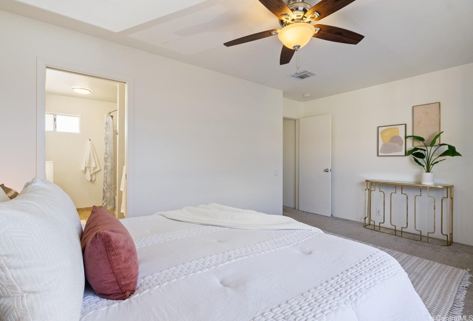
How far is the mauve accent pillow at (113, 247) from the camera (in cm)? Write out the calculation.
Endpoints: (102, 208), (114, 300)
Physical span ≈ 33.6 cm
Span in pixels = √((114 − 102)² + (300 − 208)²) = 93 px
Focal length ≈ 240 px
Depth = focal length × physical span / span in pixels = 240 × 33.6 / 93 = 86.7 cm
